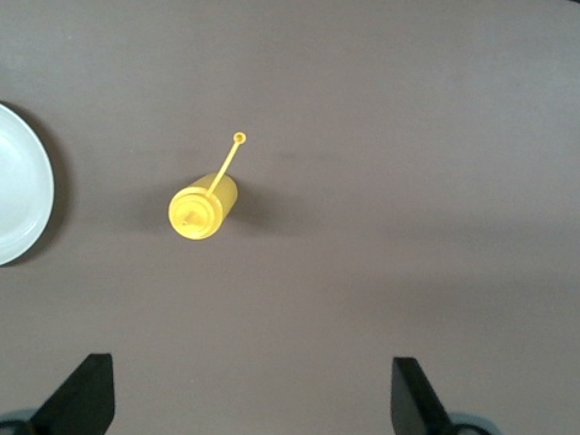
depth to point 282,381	60.4 centimeters
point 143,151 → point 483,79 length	40.0 centimeters
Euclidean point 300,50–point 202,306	32.3 centimeters
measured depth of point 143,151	54.5 centimeters
